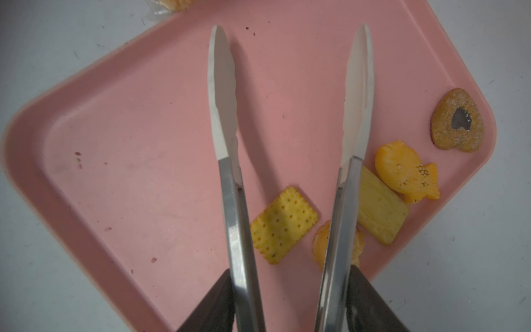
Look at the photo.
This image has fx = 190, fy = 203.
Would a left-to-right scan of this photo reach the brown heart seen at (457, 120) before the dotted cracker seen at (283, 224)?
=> no
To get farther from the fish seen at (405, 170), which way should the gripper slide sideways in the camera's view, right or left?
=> left
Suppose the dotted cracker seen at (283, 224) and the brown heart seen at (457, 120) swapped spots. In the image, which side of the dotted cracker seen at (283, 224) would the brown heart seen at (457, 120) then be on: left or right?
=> left
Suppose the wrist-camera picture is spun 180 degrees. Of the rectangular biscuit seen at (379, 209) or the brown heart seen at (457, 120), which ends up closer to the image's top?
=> the rectangular biscuit
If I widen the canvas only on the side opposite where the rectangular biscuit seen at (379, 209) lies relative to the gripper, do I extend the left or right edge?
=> left
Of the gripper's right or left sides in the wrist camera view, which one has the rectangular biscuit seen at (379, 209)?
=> right
